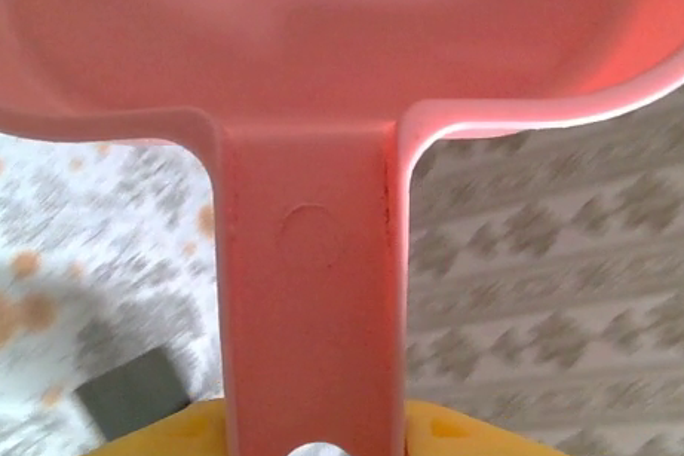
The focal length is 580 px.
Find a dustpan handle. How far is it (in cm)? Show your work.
Location: (310, 202)
Edge pixels: (223, 350), (403, 349)
Apparent size = √((403 − 223)² + (350 − 349)²) = 180 px
True size ≈ 2.3 cm
Depth = focal length × true size ÷ apparent size = 580 × 2.3 ÷ 180 = 7.4 cm
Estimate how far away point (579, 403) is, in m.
0.686
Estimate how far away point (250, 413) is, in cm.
7.5
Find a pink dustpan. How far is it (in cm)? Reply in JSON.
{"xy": [300, 23], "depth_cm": 11.2}
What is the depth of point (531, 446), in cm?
7.5
